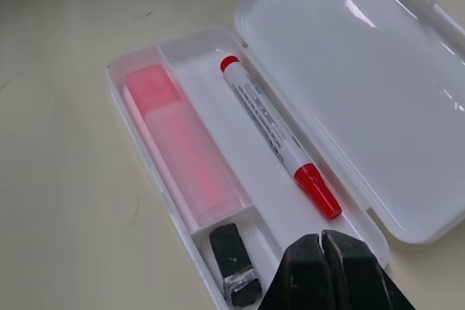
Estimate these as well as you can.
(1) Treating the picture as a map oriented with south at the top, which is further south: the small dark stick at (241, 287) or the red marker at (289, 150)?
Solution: the red marker
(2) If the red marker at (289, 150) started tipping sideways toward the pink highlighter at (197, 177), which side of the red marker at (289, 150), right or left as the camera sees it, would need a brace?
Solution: left
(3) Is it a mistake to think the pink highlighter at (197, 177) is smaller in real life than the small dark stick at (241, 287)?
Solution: yes
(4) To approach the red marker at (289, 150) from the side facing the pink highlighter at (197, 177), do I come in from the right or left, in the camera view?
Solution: left
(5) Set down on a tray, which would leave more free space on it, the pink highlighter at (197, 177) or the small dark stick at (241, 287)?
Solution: the small dark stick
